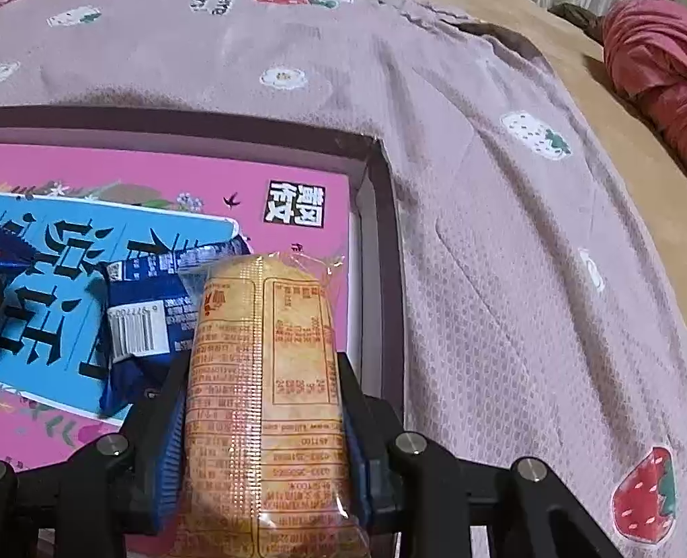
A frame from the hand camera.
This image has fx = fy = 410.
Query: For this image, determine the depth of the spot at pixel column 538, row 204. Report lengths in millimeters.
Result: About 263 millimeters from the camera.
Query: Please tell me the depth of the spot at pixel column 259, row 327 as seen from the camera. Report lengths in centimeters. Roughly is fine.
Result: 10 centimeters.
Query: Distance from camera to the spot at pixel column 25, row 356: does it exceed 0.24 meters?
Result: no
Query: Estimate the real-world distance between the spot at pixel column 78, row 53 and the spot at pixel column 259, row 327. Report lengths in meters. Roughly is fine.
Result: approx 0.36 meters
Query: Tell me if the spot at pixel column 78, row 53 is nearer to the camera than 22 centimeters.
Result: no
